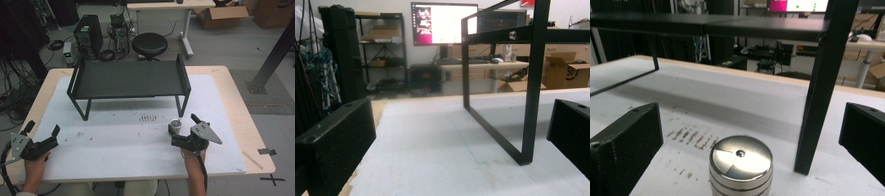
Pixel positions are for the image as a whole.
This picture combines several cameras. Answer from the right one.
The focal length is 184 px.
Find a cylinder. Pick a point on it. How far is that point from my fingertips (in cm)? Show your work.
Where the fingertips would meet: pixel (748, 111), depth ≈ 11.2 cm
Cylinder: pixel (740, 165), depth ≈ 10.9 cm
Forward = object depth - fingertip depth = 10.9 - 11.2 = -0.3 cm
Right of the fingertips ≈ -0.5 cm
Down from the fingertips ≈ 3.2 cm
Straight-line distance = sqrt(forward^2 + right^2 + down^2) = sqrt((-0.3)^2 + (-0.5)^2 + 3.2^2) = 3.3 cm
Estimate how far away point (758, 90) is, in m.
0.396
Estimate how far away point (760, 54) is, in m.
3.012
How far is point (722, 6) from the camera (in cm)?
228.6
